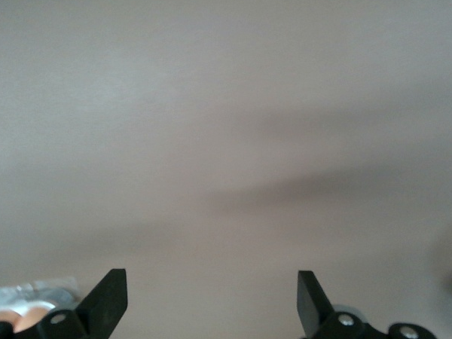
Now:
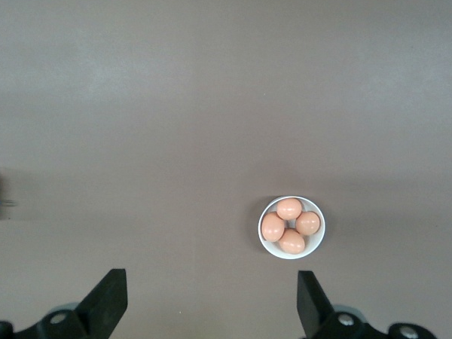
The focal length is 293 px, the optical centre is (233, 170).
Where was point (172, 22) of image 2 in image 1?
[310, 28]
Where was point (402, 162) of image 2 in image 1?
out of view
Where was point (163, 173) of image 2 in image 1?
[316, 255]
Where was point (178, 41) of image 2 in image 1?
[321, 55]
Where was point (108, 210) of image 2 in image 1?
[241, 316]
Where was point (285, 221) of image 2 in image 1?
out of view
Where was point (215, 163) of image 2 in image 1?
[394, 228]
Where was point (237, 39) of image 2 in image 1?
[419, 33]
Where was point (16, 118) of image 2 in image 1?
[92, 217]
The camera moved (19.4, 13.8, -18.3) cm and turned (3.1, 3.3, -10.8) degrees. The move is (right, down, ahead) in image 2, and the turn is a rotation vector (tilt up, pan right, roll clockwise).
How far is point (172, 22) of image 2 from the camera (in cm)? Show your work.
In image 1: (310, 28)
Lens distortion: small
With the camera's turn undone = (310, 28) rotated by (-3.1, -3.3, 10.8) degrees = (313, 64)
Shift in x = 313 - 172 = 141 px
Pixels from centre = 313 - 233 = 80 px
Depth = (focal length · move right - pixels from centre · move ahead) / shift = (293 · 19.4 - 80 · (-18.3)) / 141 = (5684.2 - (-1464)) / 141 = 7148.2 / 141 = 50.7 cm
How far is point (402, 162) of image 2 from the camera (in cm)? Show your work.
In image 1: out of view, so can't triangulate
Depth by eye ≈ 54.1 cm
